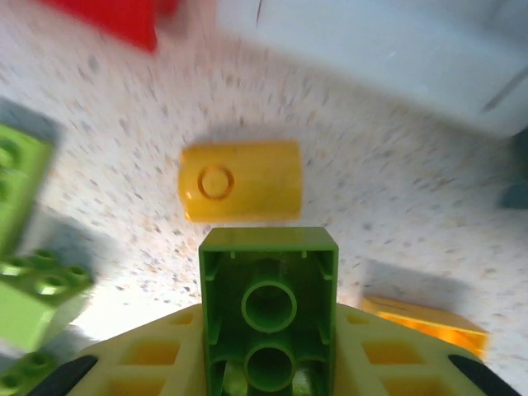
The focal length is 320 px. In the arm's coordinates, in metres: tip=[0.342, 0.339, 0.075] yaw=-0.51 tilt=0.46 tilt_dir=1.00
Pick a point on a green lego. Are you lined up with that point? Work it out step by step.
Green lego: pixel (268, 289)
Going straight down, the gripper lands at: (270, 321)
Error right in the picture ≈ -0.001 m
Error up in the picture ≈ 0.013 m
Picture right, in the arm's axes = (cos(yaw), sin(yaw)) = (cos(-0.51), sin(-0.51)) = (0.873, -0.488)
Picture up, in the arm's axes = (-sin(yaw), cos(yaw)) = (0.488, 0.873)
Move = error right · picture right + error up · picture up = -0.001 · (0.873, -0.488) + 0.013 · (0.488, 0.873) = (0.005, 0.012) m
Goal = tip + move = (0.342, 0.339) + (0.005, 0.012) = (0.347, 0.351) m
Length of the move = √(0.005² + 0.012²) = 0.013 m
Lined up (within 0.02 m)? 0.013 < 0.02, so yes
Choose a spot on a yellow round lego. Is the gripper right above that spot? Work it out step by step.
Yellow round lego: pixel (241, 181)
Going straight down, the gripper lands at: (270, 321)
Error right in the picture ≈ -0.009 m
Error up in the picture ≈ 0.042 m
Picture right, in the arm's axes = (cos(yaw), sin(yaw)) = (cos(-0.51), sin(-0.51)) = (0.873, -0.488)
Picture up, in the arm's axes = (-sin(yaw), cos(yaw)) = (0.488, 0.873)
Move = error right · picture right + error up · picture up = -0.009 · (0.873, -0.488) + 0.042 · (0.488, 0.873) = (0.013, 0.041) m
Goal = tip + move = (0.342, 0.339) + (0.013, 0.041) = (0.355, 0.380) m
Length of the move = √(0.013² + 0.041²) = 0.043 m
Lined up (within 0.02 m)? 0.043 ≥ 0.02, so no
